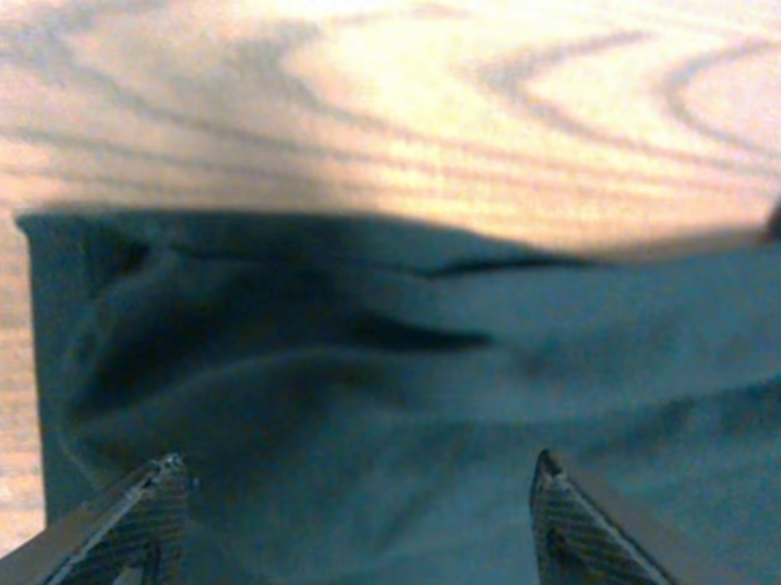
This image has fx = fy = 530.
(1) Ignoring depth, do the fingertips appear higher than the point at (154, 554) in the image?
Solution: yes
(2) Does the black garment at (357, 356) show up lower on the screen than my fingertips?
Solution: no
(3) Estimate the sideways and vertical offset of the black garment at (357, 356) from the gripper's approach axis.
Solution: 3 mm to the right, then 27 mm down
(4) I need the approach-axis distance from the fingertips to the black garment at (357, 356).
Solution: 83 mm
